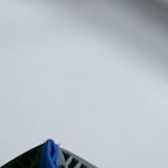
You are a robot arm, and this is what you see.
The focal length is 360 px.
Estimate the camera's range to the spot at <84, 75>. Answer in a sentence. The spot at <84, 75> sits 27.1 cm from the camera.
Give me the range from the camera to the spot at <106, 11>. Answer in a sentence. Along the camera's viewing axis, the spot at <106, 11> is 26.9 cm out.
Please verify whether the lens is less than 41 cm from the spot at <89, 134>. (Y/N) Y
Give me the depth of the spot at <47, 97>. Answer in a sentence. The depth of the spot at <47, 97> is 26.6 cm.
